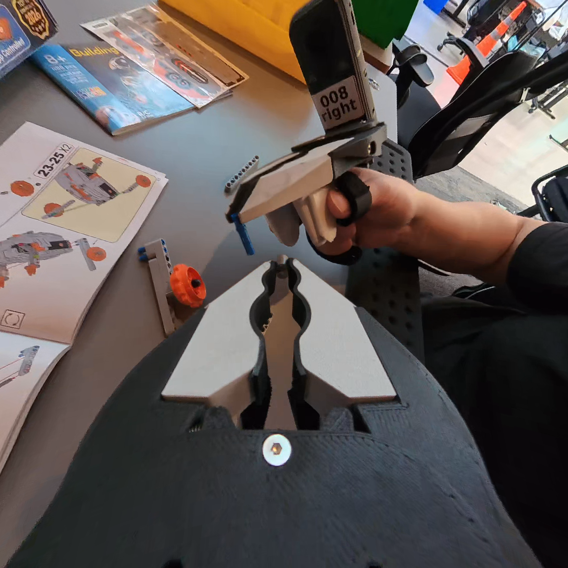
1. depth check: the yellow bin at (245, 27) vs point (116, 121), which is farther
the yellow bin at (245, 27)
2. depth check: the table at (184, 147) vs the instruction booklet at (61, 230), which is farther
the table
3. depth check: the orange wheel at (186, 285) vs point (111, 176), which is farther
point (111, 176)
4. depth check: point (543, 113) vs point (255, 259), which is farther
point (543, 113)
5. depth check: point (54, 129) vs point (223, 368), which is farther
point (54, 129)
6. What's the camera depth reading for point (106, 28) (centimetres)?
30.2 centimeters
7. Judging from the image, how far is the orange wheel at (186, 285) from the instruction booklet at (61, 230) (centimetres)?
11.7 centimeters
